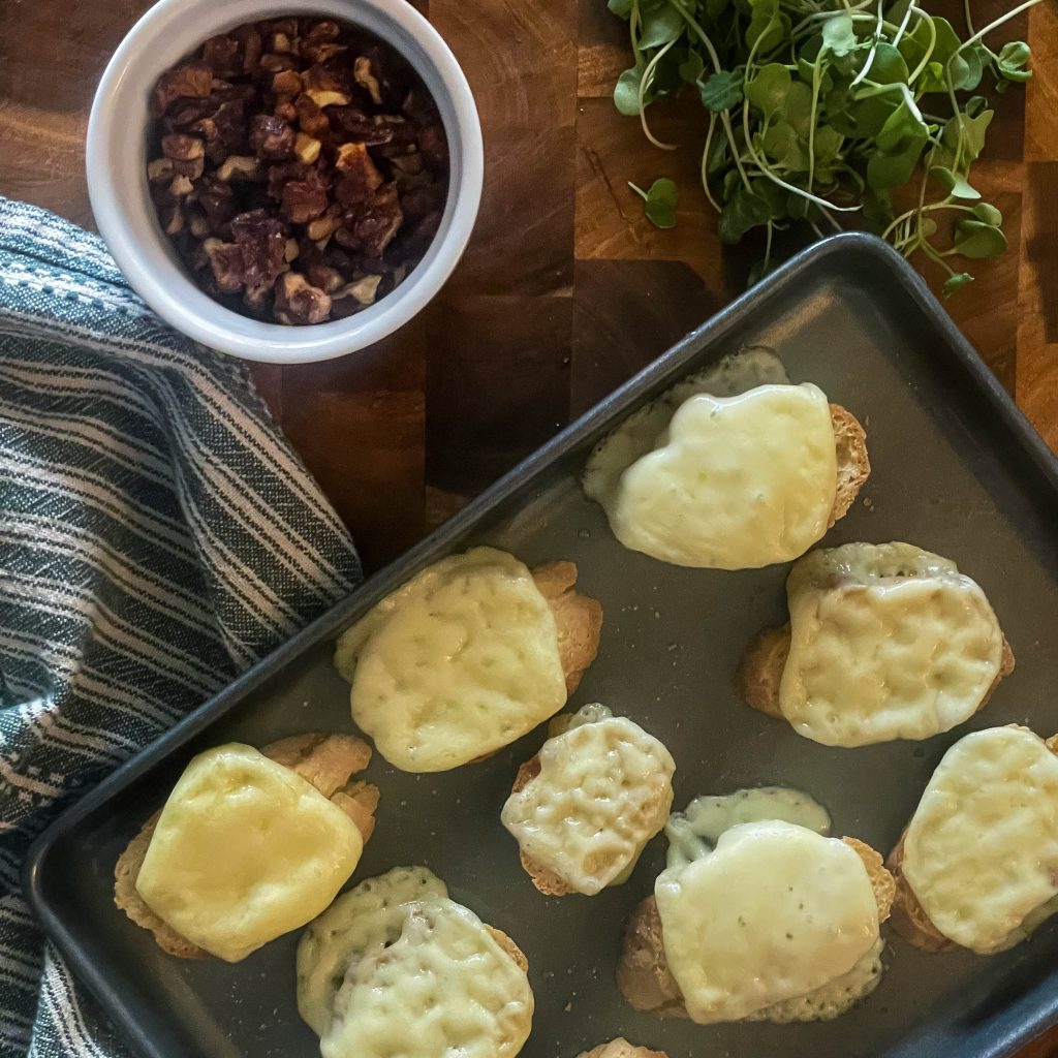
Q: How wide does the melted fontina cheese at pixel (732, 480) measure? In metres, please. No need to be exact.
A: 0.05 m
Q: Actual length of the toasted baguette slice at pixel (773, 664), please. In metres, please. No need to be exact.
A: 0.07 m
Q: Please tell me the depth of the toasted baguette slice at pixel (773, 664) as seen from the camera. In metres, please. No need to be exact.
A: 0.40 m
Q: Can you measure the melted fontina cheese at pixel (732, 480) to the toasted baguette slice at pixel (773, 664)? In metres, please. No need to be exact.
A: 0.05 m
